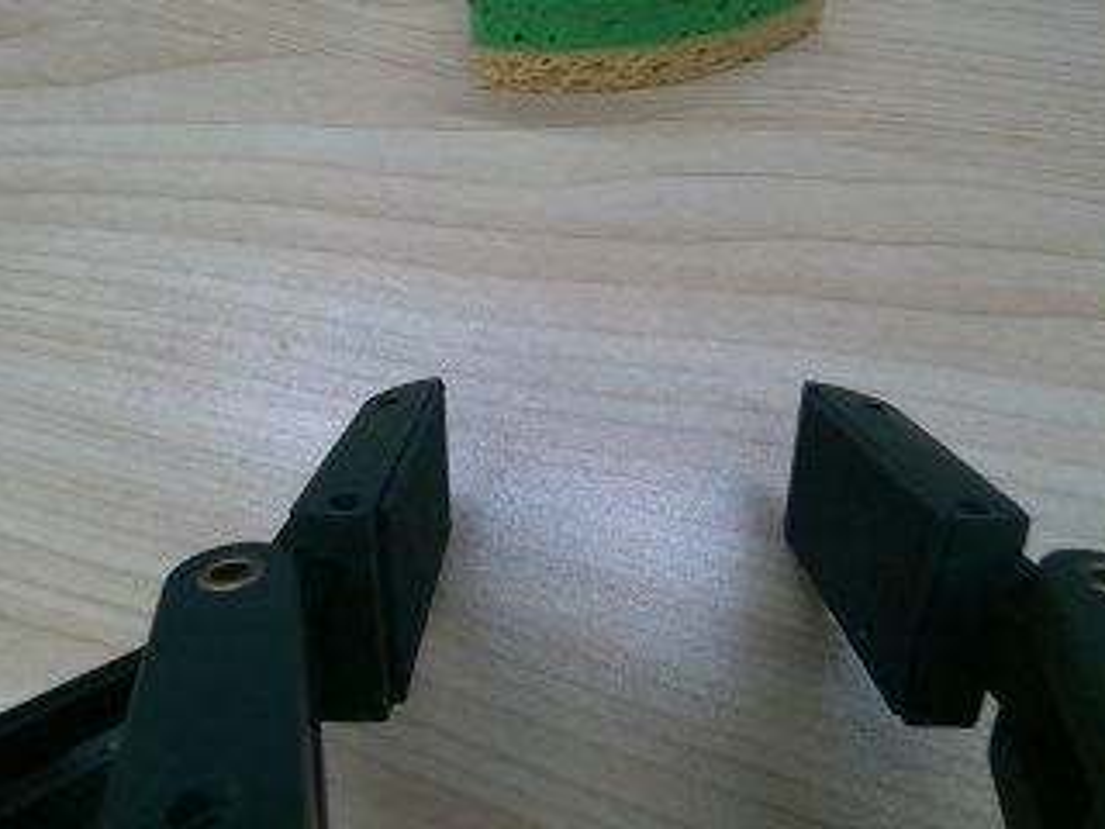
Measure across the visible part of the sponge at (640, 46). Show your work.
Physical span: about 6.7 cm
Edges: (471, 46), (782, 46)
Span in pixels = 782 - 471 = 311 px
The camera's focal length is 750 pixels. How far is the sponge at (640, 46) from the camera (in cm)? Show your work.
Depth = focal length * physical span / span in pixels = 750 * 6.7 / 311 = 16.2 cm
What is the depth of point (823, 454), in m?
0.086
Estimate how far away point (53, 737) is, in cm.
6.1
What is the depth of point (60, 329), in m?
0.127
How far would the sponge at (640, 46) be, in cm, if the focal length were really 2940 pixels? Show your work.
Depth = focal length * physical span / span in pixels = 2940 * 6.7 / 311 = 63.3 cm
